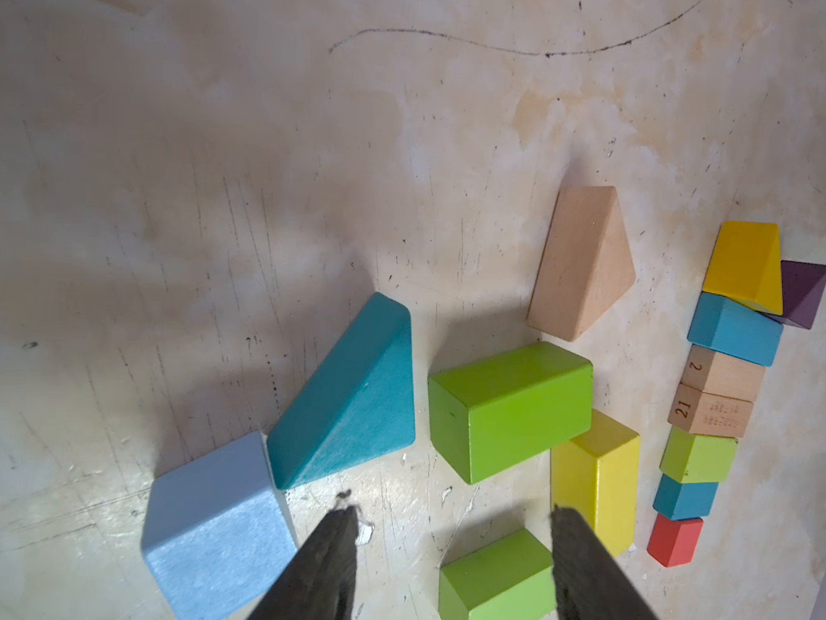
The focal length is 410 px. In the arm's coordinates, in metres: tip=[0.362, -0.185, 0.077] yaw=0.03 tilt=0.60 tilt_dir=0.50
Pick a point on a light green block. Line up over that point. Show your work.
Light green block: pixel (509, 404)
Going straight down, the gripper lands at: (383, 456)
Gap right in the picture ≈ 0.047 m
Gap up in the picture ≈ 0.005 m
Picture right, in the arm's axes = (cos(yaw), sin(yaw)) = (cos(0.03), sin(0.03)) = (1.000, 0.030)
Picture up, in the arm's axes = (-sin(yaw), cos(yaw)) = (-0.030, 1.000)
Move = gap right × picture right + gap up × picture up = 0.047 × (1.000, 0.030) + 0.005 × (-0.030, 1.000) = (0.047, 0.006) m
Goal = tip + move = (0.362, -0.185) + (0.047, 0.006) = (0.409, -0.179) m
Length of the move = √(0.047² + 0.006²) = 0.047 m
Lined up already (within 0.02 m)? 0.047 ≥ 0.02, so no
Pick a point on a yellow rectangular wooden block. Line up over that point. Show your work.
Yellow rectangular wooden block: pixel (596, 461)
Going straight down, the gripper lands at: (383, 456)
Gap right in the picture ≈ 0.099 m
Gap up in the picture ≈ -0.034 m
Picture right, in the arm's axes = (cos(yaw), sin(yaw)) = (cos(0.03), sin(0.03)) = (1.000, 0.030)
Picture up, in the arm's axes = (-sin(yaw), cos(yaw)) = (-0.030, 1.000)
Move = gap right × picture right + gap up × picture up = 0.099 × (1.000, 0.030) + (-0.034) × (-0.030, 1.000) = (0.100, -0.031) m
Goal = tip + move = (0.362, -0.185) + (0.100, -0.031) = (0.462, -0.216) m
Length of the move = √(0.100² + (-0.031)²) = 0.105 m
Lined up already (within 0.02 m)? 0.105 ≥ 0.02, so no
